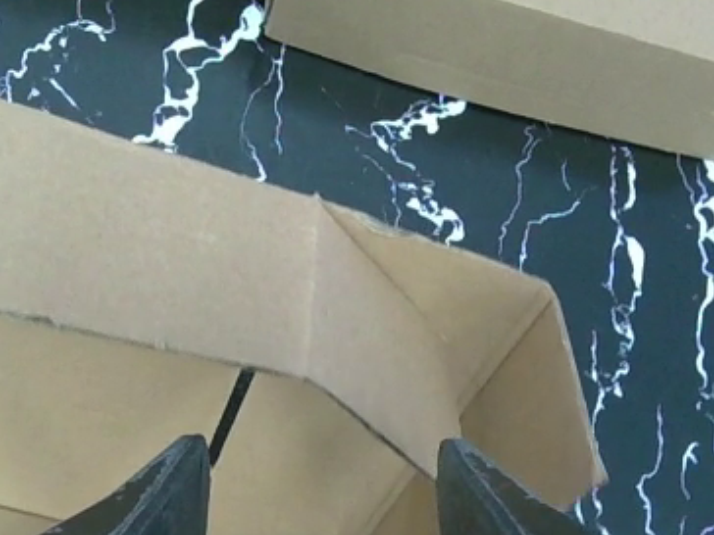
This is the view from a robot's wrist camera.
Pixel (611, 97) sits 0.393 meters from the camera.
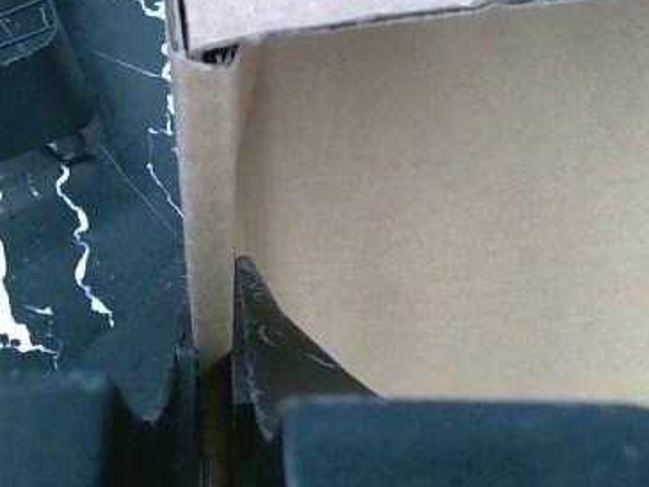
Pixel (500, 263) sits 0.179 meters from the camera.
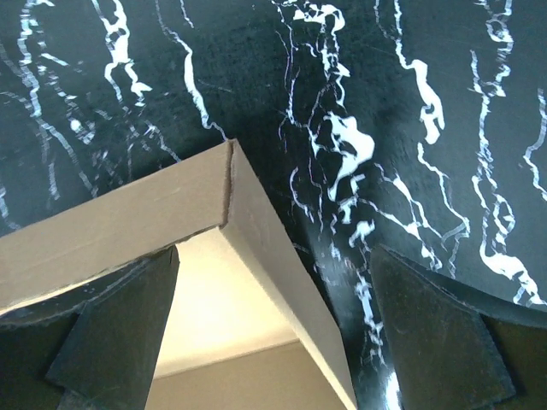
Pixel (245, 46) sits 0.213 meters from the camera.
